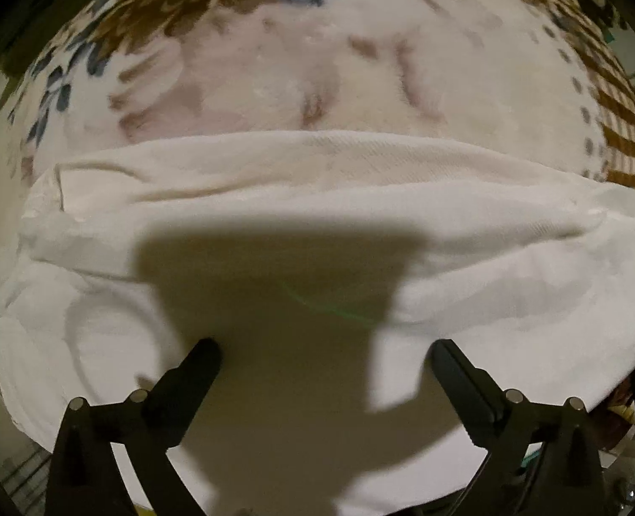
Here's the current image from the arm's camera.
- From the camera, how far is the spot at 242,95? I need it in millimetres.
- 107 mm
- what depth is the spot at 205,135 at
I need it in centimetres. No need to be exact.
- 11 cm
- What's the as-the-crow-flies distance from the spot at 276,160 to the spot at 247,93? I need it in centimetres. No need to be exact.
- 4 cm
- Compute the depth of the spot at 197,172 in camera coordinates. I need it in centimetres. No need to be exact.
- 11 cm
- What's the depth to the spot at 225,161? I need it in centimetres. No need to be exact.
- 11 cm
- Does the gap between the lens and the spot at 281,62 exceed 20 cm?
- No
